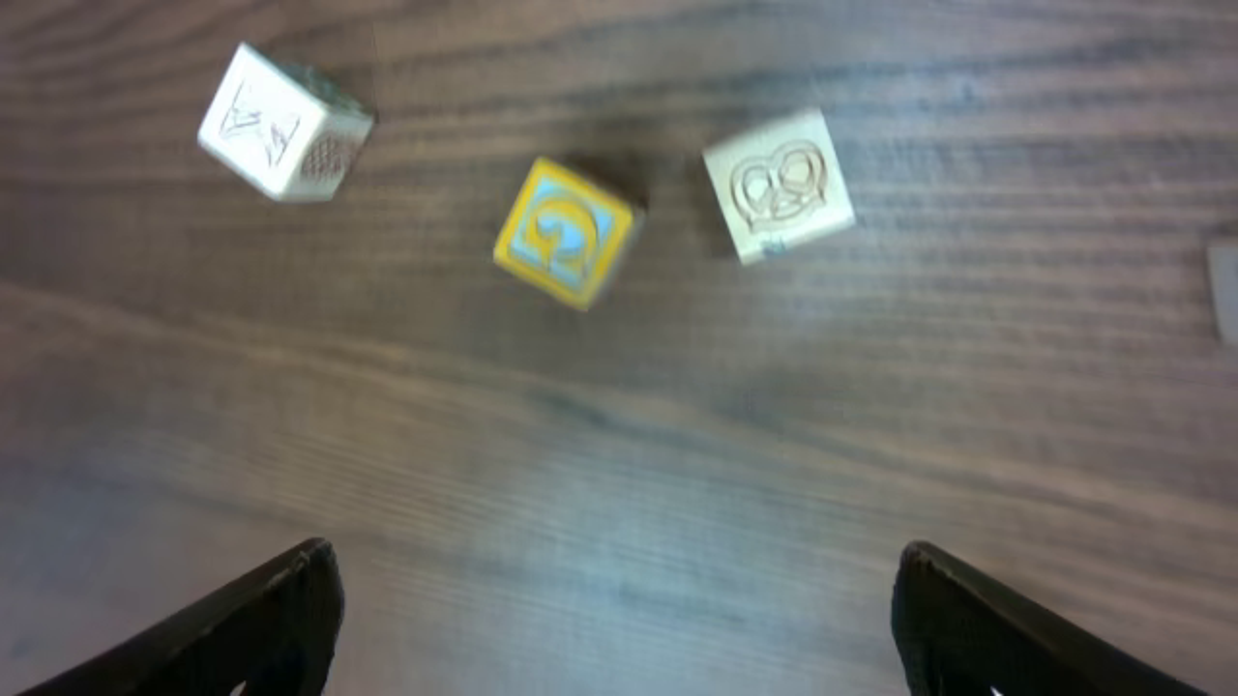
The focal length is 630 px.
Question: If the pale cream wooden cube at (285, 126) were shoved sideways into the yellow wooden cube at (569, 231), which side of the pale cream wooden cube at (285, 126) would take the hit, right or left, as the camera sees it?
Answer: right

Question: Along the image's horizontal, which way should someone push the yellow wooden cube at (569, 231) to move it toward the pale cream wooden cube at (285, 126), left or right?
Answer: left

